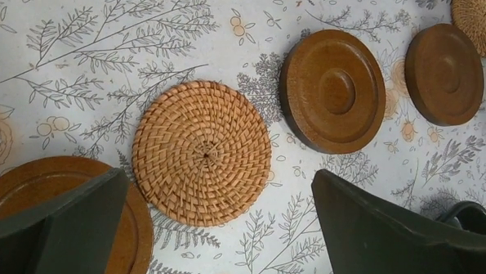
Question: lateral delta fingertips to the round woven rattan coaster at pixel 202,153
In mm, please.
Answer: left 13

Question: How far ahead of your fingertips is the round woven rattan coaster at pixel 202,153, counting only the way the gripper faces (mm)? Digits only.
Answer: 58

